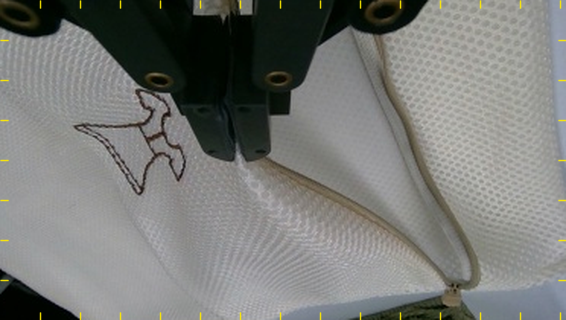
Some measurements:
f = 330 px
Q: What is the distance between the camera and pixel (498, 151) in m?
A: 0.172
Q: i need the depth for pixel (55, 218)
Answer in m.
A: 0.273
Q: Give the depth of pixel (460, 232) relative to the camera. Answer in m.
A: 0.191
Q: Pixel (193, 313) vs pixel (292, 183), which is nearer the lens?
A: pixel (292, 183)
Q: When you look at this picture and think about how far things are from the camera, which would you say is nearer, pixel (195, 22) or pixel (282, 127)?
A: pixel (195, 22)
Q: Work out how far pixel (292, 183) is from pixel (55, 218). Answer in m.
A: 0.239
